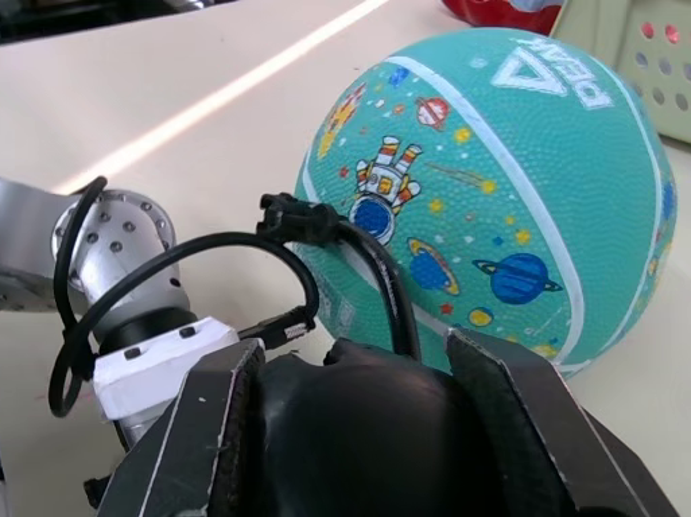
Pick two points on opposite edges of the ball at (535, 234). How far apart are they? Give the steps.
True size ≈ 15.3 cm
Edges: (396, 54), (617, 340)
Size in the image = √((617 − 396)² + (340 − 54)²) = 361 px
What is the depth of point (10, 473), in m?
0.26
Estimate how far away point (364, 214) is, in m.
0.20
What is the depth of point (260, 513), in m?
0.07
